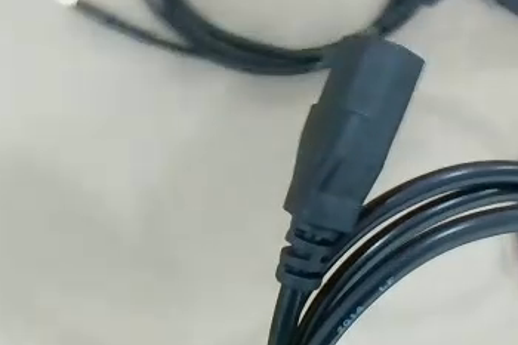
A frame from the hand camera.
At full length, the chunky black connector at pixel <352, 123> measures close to 43 millimeters.
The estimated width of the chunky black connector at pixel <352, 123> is 18 millimeters.
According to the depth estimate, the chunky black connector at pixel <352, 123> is 106 millimeters from the camera.
